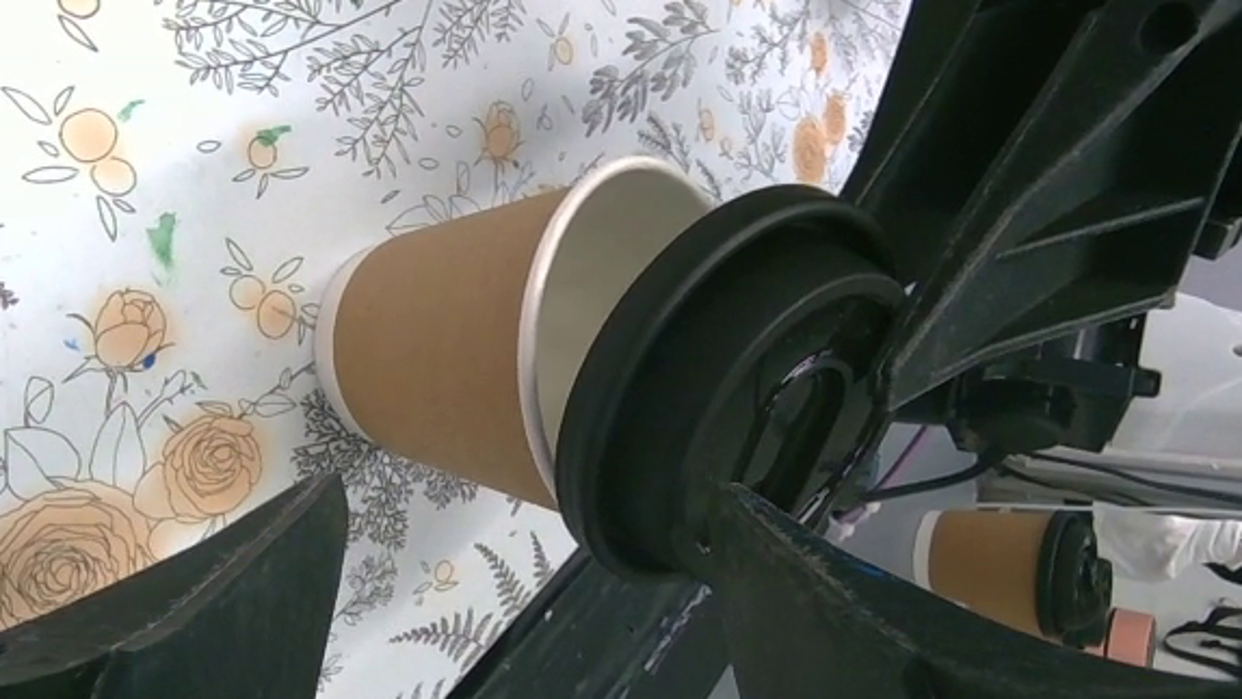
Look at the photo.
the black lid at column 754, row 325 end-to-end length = 8.2 cm
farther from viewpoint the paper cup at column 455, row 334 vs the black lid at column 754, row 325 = The paper cup
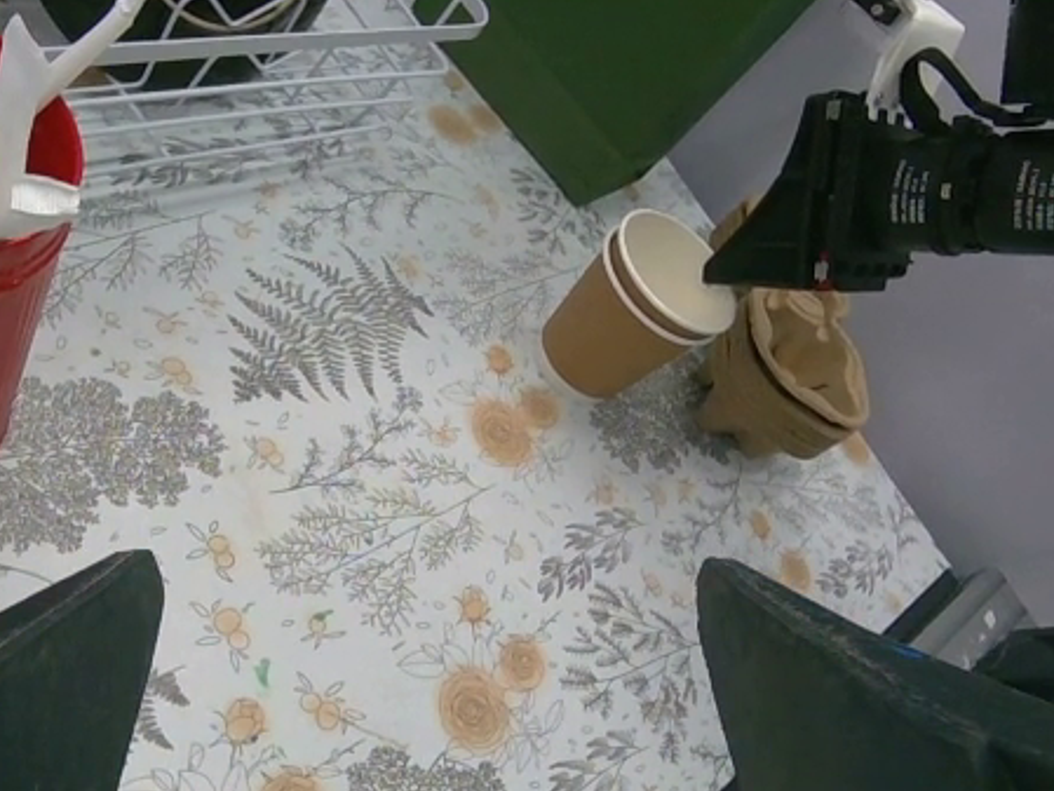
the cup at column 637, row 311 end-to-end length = 11.9 cm
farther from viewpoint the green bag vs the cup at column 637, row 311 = The green bag
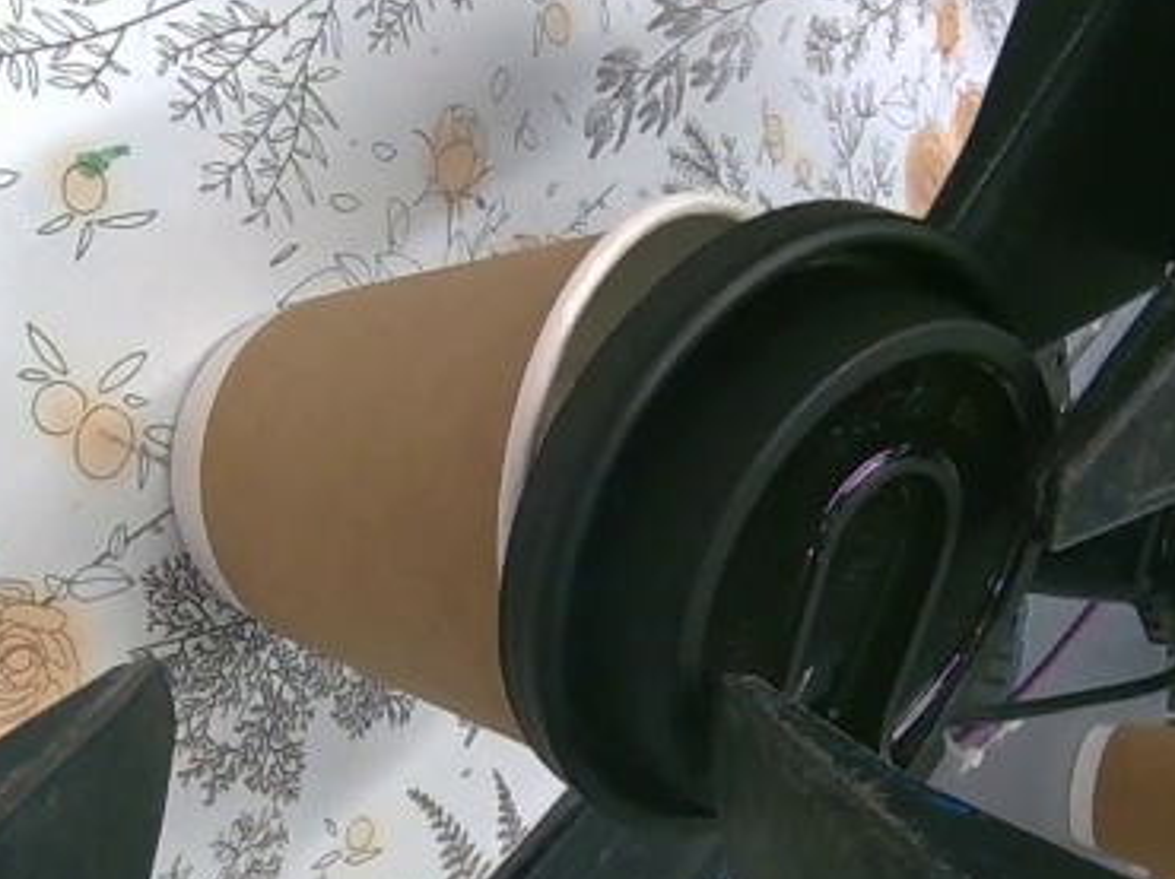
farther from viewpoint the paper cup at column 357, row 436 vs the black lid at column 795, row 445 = The paper cup
